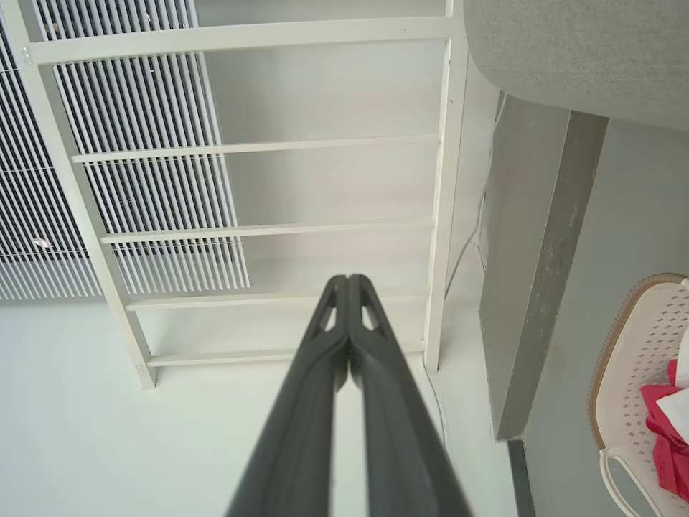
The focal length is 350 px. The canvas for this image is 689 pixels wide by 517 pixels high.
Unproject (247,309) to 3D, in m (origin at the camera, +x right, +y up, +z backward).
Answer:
(-0.313, -0.166, -1.150)

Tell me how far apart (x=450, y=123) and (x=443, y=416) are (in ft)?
2.55

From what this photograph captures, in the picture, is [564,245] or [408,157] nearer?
[564,245]

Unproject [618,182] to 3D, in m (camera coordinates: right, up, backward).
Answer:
(0.465, 0.128, -0.590)

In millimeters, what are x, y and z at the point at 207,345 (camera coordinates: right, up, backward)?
(-437, -280, -1118)

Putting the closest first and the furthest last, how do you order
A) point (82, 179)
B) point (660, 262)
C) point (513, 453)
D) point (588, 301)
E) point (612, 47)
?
point (612, 47)
point (660, 262)
point (588, 301)
point (82, 179)
point (513, 453)

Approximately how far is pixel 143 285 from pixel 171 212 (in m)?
0.29

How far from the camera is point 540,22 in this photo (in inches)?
9.74

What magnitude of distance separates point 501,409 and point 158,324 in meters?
1.06

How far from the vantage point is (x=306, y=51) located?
891 millimetres

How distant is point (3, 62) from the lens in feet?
2.61

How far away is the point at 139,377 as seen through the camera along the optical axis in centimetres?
107.8

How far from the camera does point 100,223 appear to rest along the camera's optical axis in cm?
86.5

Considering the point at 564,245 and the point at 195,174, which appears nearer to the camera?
the point at 564,245

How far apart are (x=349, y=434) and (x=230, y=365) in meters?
0.43

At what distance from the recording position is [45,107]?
0.70 m

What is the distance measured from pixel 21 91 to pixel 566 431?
1544 mm

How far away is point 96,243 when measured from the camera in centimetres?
86.3

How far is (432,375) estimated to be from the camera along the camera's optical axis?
1.04m

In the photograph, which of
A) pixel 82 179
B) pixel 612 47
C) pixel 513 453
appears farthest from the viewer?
pixel 513 453

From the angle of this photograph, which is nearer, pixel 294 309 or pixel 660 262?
pixel 660 262

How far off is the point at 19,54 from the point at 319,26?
60.1 cm

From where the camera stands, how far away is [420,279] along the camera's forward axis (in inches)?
45.78
